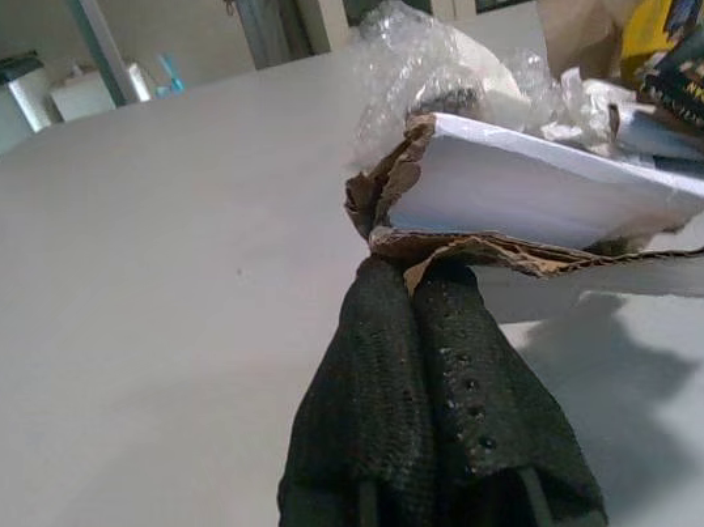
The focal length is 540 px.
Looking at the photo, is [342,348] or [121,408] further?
[121,408]

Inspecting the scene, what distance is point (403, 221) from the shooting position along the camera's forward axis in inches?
4.07

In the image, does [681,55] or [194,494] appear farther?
[681,55]

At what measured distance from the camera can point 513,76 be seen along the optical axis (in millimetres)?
257

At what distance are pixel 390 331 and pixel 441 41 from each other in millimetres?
208

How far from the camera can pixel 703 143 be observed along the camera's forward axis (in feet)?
0.694

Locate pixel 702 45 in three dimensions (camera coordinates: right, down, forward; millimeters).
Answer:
(136, -85, 199)

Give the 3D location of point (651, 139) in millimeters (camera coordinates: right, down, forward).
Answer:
(131, -55, 227)

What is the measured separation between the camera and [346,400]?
62 millimetres

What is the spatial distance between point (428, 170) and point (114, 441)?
0.141 meters

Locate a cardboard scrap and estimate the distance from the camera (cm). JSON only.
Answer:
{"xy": [530, 192], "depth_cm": 9.9}

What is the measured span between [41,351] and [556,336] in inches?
8.17

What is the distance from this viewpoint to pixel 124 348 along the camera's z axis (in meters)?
0.216

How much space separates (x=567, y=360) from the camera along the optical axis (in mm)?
154

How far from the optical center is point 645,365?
145 mm

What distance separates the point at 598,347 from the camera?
0.155 m

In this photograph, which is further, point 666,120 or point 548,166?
point 666,120
